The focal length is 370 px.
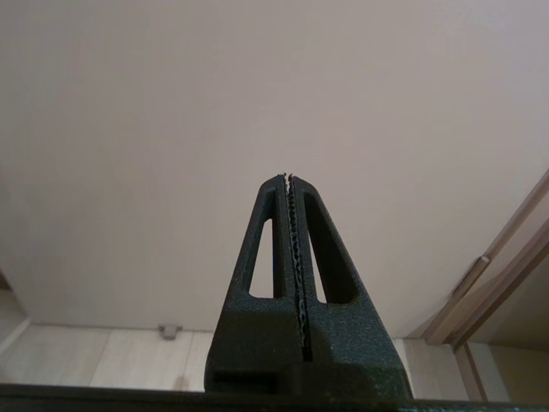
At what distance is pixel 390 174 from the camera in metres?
0.576

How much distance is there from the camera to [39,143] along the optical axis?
51.4 centimetres

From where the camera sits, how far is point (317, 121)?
508 millimetres

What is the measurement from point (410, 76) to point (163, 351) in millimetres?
746

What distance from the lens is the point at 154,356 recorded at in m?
0.823

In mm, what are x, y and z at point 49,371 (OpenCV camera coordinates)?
(-501, 367, 783)

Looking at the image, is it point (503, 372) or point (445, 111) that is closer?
point (445, 111)

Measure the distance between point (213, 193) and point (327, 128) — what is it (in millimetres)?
208

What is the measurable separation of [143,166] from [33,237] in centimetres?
28.3

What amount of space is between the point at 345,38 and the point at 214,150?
0.230 meters

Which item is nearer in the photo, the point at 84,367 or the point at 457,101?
the point at 457,101

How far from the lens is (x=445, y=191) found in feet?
1.978

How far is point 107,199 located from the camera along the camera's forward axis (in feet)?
1.930

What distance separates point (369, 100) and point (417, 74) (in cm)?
6.3

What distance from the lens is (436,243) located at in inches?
27.21

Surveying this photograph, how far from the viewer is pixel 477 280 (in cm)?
74.9

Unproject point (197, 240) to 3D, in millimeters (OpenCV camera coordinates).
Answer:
(-142, 63, 669)

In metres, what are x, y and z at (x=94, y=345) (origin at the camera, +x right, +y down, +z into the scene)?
(-0.420, 0.325, 0.827)

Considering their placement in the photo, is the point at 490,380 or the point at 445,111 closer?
the point at 445,111

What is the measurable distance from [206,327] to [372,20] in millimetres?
725

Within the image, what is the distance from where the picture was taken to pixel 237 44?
433mm
